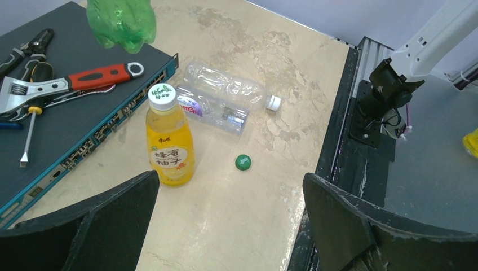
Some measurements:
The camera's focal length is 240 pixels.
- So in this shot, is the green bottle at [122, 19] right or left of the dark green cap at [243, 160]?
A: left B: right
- A
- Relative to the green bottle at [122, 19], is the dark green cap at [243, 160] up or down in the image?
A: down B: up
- A
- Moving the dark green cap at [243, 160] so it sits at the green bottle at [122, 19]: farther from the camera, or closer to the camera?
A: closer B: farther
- A
